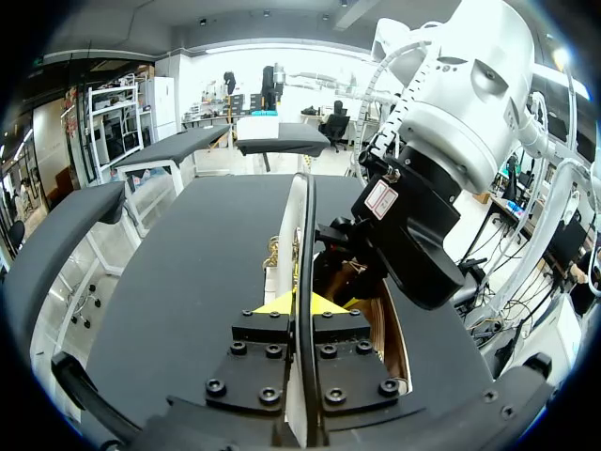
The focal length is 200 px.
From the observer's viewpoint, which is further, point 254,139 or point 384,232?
point 254,139

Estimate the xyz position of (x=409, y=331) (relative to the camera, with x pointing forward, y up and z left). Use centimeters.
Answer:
(26.1, -18.1, -18.4)

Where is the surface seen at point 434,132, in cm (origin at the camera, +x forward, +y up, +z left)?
(10.4, 6.3, -9.3)

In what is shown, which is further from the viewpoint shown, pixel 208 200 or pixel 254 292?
pixel 208 200

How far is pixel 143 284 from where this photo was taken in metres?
0.30

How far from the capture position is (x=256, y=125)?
1.39m

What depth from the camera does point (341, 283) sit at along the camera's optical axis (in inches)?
8.14

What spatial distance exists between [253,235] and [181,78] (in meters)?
5.37

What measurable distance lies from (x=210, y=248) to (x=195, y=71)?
581.6 cm

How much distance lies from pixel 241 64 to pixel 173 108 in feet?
6.72

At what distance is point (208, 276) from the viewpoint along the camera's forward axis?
34.2 cm

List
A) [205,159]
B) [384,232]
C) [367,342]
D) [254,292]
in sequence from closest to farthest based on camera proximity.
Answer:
[367,342] → [384,232] → [254,292] → [205,159]

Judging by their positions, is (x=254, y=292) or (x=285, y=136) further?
(x=285, y=136)

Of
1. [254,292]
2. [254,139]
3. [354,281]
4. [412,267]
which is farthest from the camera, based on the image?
[254,139]

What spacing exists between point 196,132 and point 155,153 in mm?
870

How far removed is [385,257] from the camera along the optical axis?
5.27 inches

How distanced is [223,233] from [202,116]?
5.12m

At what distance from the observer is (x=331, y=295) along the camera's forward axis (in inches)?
8.43

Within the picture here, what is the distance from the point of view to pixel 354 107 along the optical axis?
14.195ft

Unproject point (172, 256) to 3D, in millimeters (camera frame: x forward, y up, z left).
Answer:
(373, -72, 285)

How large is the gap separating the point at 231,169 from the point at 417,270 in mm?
3330

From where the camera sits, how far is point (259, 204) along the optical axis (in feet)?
1.89

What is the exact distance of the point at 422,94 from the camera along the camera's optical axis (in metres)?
0.11
